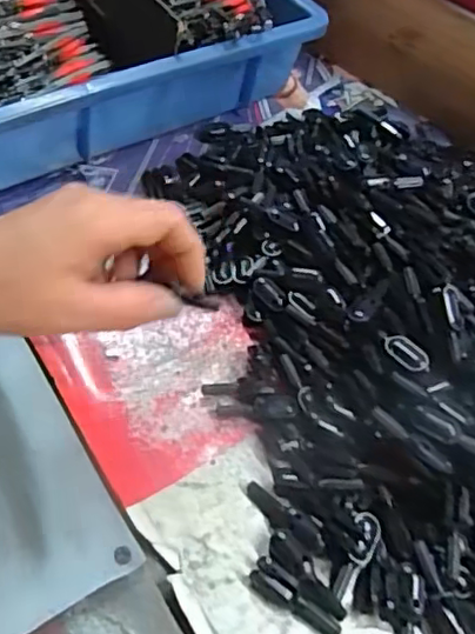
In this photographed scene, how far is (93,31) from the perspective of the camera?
50.9 centimetres

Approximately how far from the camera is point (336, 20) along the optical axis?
568mm

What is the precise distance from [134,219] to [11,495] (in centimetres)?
15.4

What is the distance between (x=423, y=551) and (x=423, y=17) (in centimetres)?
38.3

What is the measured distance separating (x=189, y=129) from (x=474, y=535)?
1.077ft

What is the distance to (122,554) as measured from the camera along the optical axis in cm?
33.7

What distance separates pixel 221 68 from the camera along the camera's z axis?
48.0 centimetres

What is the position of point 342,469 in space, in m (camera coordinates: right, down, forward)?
(0.049, 0.072, 0.372)

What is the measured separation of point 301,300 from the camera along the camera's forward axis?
0.410m

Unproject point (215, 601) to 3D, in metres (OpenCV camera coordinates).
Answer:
(-0.014, 0.126, 0.341)

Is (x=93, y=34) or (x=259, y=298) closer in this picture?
(x=259, y=298)

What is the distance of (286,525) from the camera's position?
359mm

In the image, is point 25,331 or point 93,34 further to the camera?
point 93,34

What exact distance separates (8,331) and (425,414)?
0.209 meters

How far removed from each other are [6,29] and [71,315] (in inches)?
11.64

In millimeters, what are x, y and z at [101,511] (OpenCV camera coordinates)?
(-70, 92, 347)

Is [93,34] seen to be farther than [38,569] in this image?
Yes

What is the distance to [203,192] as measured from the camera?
1.531 feet

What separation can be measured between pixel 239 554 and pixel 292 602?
0.098 feet

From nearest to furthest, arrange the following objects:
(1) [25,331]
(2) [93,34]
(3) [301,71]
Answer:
(1) [25,331], (2) [93,34], (3) [301,71]

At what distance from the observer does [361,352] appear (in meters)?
0.387

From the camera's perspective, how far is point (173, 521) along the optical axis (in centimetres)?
35.6

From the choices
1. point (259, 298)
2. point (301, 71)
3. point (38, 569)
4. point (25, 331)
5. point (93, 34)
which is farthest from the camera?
point (301, 71)
